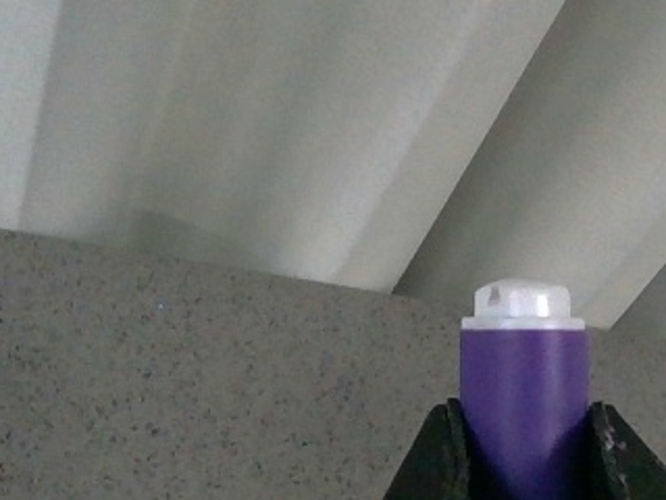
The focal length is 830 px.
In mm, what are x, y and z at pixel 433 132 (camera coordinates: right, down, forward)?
(47, -54, 383)

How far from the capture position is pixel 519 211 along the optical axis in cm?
46.9

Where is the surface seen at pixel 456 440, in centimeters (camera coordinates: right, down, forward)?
(1.3, 2.0, 8.7)

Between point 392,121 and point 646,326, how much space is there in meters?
0.29

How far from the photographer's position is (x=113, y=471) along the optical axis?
31.4 cm

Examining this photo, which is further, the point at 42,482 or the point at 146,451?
the point at 146,451

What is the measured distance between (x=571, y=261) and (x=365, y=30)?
0.617 feet

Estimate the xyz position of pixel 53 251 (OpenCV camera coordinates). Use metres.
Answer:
(-0.123, 0.001, 0.389)

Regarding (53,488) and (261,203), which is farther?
(261,203)

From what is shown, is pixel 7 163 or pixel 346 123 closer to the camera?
pixel 7 163

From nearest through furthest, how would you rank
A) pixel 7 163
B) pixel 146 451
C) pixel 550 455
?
pixel 550 455
pixel 146 451
pixel 7 163

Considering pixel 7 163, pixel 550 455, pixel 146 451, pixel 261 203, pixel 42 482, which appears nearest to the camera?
pixel 550 455

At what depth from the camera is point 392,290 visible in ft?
1.54

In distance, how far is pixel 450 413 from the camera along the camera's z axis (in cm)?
9.4

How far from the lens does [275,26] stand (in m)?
0.39

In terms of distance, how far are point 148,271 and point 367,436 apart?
0.13m

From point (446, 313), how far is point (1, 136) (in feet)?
0.79

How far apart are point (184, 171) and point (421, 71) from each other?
13.7 cm

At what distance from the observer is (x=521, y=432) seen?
0.285ft

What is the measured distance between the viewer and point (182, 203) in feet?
1.45

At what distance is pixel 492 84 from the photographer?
374mm

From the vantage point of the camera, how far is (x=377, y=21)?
367 mm

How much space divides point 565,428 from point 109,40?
29.2 cm
